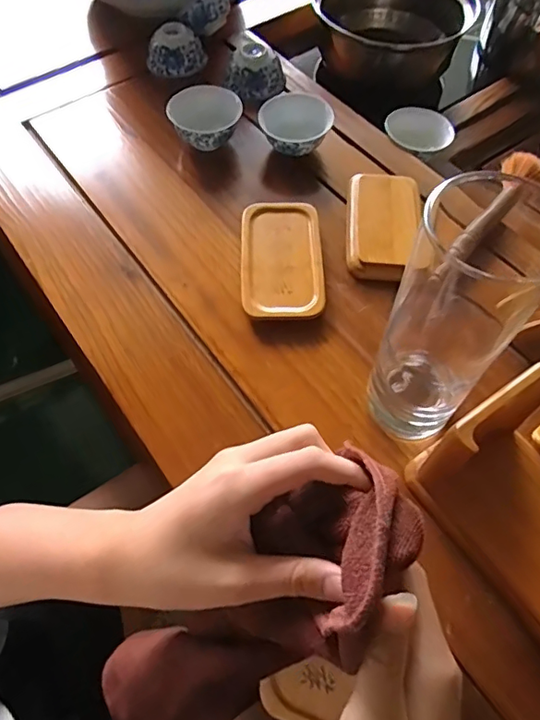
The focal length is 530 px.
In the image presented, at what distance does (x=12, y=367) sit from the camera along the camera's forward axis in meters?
1.301

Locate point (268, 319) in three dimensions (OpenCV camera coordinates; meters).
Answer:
(-0.001, -0.028, 0.370)

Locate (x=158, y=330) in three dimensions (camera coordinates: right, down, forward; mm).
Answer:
(-78, -21, 370)

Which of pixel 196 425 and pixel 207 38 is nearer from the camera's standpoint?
pixel 196 425

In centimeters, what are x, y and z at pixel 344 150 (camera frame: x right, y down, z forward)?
(6.7, -18.9, 47.3)

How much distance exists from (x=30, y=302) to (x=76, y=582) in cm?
123.4

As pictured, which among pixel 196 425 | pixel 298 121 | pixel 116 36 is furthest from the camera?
pixel 116 36

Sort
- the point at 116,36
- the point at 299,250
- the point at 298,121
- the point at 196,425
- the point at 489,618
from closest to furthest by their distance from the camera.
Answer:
the point at 489,618 → the point at 196,425 → the point at 299,250 → the point at 298,121 → the point at 116,36

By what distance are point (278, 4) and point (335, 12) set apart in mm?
102

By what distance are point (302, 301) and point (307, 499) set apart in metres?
0.158

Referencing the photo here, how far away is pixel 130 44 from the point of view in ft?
1.832

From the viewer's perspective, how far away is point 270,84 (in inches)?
19.86

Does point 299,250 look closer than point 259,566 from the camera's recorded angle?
No

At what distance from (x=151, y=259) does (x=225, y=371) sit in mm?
116

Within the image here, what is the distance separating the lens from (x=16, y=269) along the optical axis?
1386 millimetres

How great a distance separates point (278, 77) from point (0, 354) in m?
1.084

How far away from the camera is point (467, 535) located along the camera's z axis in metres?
0.304

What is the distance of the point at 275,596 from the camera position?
24.6 centimetres

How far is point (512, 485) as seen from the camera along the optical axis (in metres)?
0.315

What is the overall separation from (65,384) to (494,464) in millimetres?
1133

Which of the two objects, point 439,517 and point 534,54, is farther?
point 534,54

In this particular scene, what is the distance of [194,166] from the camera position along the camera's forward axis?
46.5 cm

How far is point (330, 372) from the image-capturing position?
0.359 metres
